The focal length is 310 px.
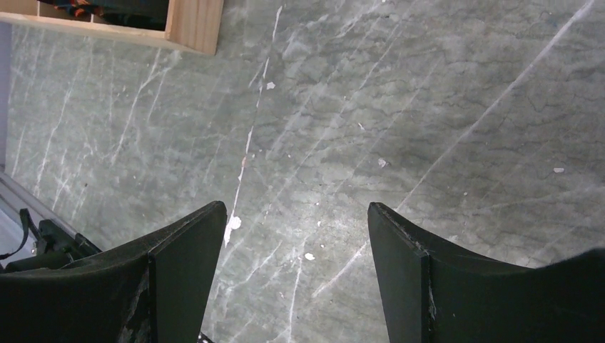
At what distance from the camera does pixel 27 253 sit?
0.492 m

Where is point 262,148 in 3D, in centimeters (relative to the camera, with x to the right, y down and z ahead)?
(-3.8, -1.8, 26.3)

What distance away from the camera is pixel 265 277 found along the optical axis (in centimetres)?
27.0

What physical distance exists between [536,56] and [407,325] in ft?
0.543

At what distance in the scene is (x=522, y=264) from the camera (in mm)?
178

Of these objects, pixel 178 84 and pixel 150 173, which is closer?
pixel 178 84

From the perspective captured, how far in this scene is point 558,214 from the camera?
16.9 cm

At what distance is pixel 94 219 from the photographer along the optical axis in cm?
40.1

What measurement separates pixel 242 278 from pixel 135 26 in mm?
250

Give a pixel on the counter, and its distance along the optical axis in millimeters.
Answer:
(428,107), 198 millimeters

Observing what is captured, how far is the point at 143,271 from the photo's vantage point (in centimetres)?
7.7

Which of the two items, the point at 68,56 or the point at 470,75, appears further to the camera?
the point at 68,56

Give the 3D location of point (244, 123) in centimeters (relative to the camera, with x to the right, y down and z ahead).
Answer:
(-5.6, -4.0, 27.1)

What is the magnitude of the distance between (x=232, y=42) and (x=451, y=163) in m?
0.206

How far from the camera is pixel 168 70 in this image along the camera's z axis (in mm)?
314

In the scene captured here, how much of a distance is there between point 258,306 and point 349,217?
0.407 ft

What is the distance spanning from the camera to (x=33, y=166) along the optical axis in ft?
1.561

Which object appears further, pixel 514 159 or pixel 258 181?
pixel 258 181
